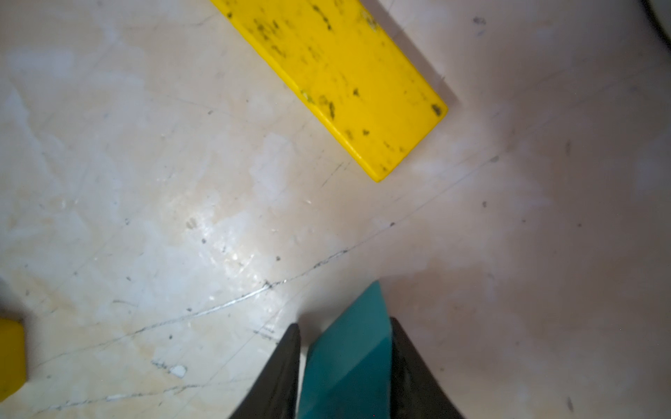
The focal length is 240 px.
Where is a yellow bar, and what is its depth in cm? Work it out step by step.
Position in the image: (322, 42)
Endpoints: (294, 92), (374, 20)
Size in pixels = sqrt((374 - 294)^2 + (92 - 20)^2) = 108 px
Real size ≈ 3.1 cm
Depth = focal length * real size / size in pixels = 240 * 3.1 / 108 = 6.9 cm
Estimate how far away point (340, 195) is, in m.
0.091
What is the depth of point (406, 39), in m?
0.083
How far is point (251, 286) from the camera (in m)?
0.098
